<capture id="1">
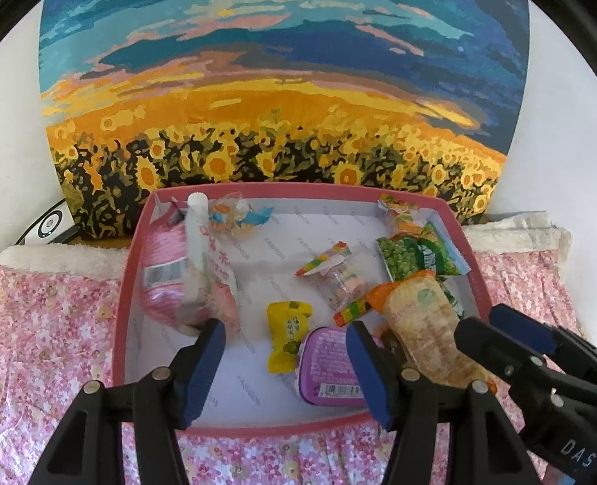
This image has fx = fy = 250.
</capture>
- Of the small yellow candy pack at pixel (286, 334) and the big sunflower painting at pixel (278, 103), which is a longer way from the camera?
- The big sunflower painting
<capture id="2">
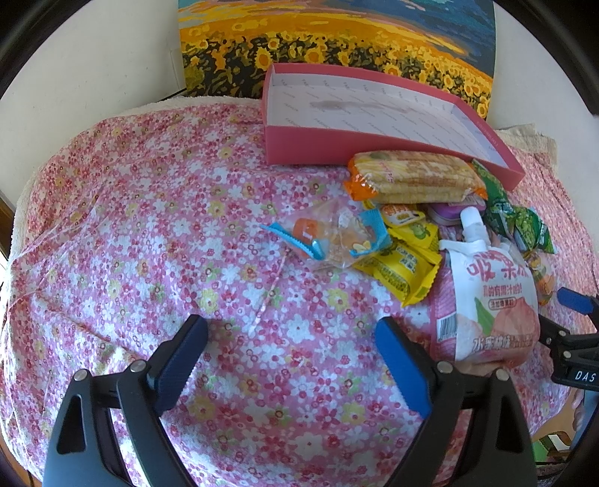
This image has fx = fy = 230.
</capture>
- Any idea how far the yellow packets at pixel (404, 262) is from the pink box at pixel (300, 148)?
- ~97 millimetres
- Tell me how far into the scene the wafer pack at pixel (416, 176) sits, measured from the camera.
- ~108 millimetres
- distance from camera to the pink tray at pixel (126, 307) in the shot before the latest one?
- ~128 millimetres
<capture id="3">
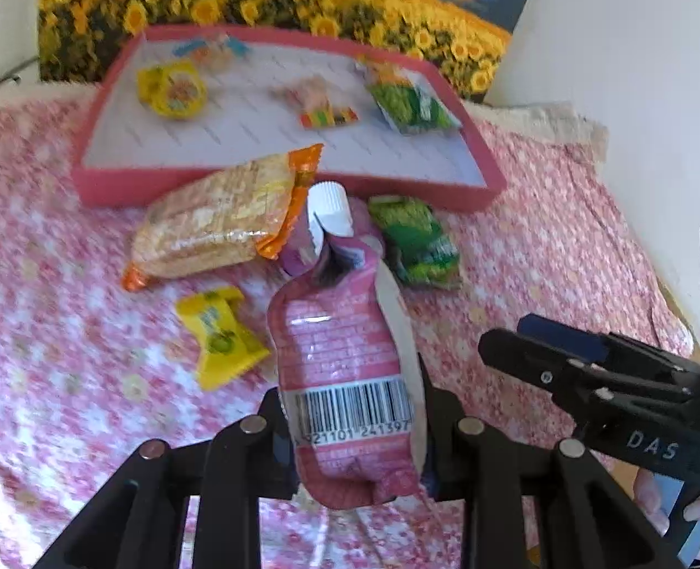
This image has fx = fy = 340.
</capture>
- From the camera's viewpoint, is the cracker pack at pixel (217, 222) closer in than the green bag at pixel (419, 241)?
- Yep
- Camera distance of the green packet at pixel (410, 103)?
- ~228 millimetres
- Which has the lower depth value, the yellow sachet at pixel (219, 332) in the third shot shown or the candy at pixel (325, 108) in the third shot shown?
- The yellow sachet
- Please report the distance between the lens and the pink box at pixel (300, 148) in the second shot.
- ~140 millimetres
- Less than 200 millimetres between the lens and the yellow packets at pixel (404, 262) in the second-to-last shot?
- Yep
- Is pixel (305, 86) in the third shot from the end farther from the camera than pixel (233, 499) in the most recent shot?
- Yep
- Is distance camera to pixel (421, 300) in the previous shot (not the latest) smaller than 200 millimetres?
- Yep
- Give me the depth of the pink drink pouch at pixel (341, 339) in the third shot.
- ~78 millimetres
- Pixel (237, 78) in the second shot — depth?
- ~218 millimetres
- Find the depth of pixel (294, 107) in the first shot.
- ~169 millimetres
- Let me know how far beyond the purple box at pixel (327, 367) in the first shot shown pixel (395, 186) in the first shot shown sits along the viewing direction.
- ~102 millimetres
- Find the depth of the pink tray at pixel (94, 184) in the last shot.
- ~130 millimetres
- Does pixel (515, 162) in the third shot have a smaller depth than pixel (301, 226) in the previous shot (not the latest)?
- Nope
